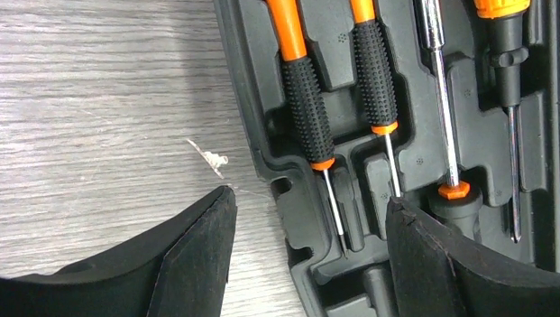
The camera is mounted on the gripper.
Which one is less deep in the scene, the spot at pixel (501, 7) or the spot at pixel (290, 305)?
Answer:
spot at pixel (501, 7)
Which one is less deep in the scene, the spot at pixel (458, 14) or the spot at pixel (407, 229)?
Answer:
spot at pixel (407, 229)
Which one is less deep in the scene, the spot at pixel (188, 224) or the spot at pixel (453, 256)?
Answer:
spot at pixel (453, 256)
